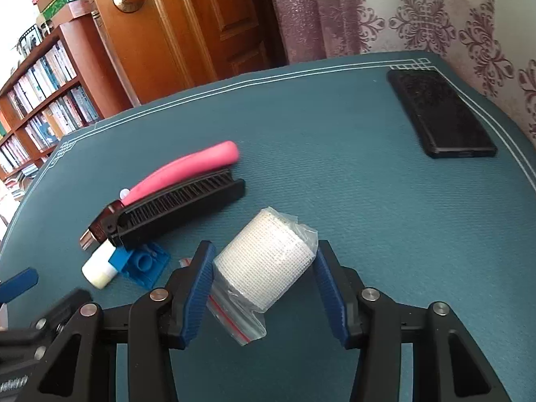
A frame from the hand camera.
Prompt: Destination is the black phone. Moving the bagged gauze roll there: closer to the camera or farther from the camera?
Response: farther

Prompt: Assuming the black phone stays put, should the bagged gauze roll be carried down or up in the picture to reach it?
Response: up

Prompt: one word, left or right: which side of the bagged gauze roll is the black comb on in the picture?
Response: left

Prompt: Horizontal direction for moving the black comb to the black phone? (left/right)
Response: right

